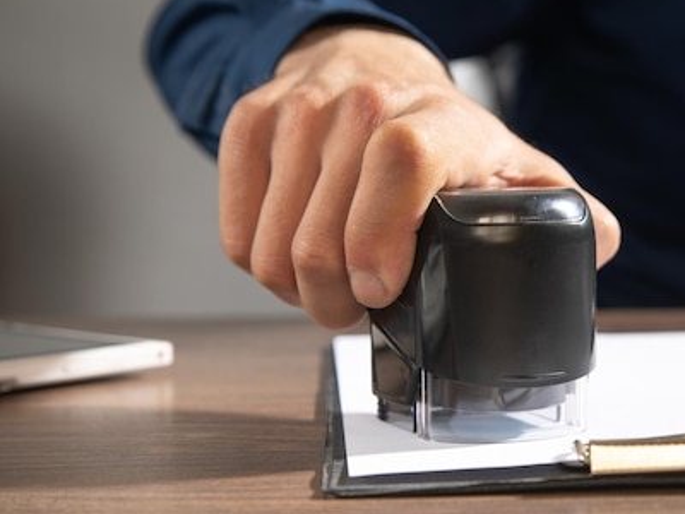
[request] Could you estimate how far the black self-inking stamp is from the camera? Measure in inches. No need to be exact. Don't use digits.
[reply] twenty-four inches
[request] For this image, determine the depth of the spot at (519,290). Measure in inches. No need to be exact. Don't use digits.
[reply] twenty-four inches
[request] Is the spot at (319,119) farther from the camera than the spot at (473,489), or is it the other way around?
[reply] the spot at (319,119)
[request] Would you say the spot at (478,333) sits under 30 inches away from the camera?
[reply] yes
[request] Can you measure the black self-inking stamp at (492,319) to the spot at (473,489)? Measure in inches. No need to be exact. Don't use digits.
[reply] three inches
